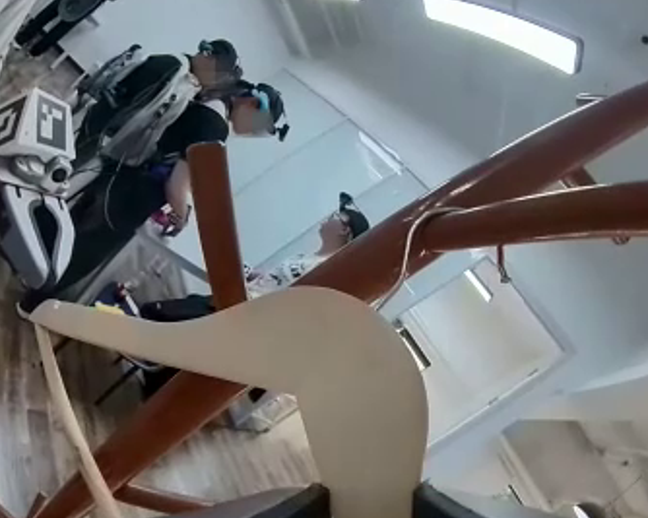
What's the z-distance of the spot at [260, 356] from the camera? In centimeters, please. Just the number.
11.3
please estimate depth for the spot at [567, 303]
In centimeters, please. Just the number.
167.4
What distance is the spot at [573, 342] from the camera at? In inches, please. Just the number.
59.6
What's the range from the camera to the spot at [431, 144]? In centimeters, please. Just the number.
275.4
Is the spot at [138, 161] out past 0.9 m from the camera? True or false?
true
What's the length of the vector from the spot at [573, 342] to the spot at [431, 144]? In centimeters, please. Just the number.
215.6
